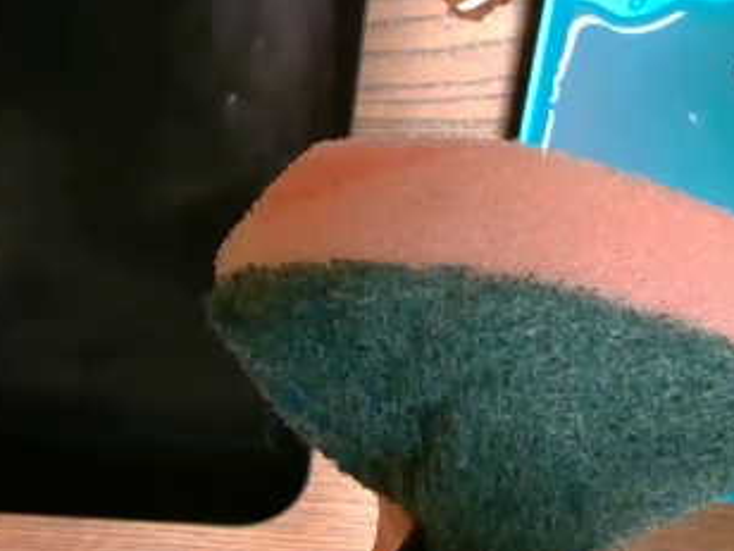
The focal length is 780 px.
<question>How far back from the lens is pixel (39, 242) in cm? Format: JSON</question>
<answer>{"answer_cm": 30.2}</answer>
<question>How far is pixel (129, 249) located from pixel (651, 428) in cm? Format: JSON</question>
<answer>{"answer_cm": 26.5}</answer>
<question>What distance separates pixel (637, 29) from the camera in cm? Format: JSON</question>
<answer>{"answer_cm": 27.7}</answer>
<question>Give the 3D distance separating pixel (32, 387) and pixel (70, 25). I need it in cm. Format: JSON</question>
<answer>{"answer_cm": 13.9}</answer>
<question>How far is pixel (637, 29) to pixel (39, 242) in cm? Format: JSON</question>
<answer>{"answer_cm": 23.4}</answer>
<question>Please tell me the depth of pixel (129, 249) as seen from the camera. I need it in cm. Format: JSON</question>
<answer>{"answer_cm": 30.3}</answer>
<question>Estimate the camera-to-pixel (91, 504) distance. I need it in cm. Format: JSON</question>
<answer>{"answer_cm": 30.3}</answer>
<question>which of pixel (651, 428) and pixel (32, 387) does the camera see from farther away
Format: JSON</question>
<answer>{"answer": "pixel (32, 387)"}</answer>
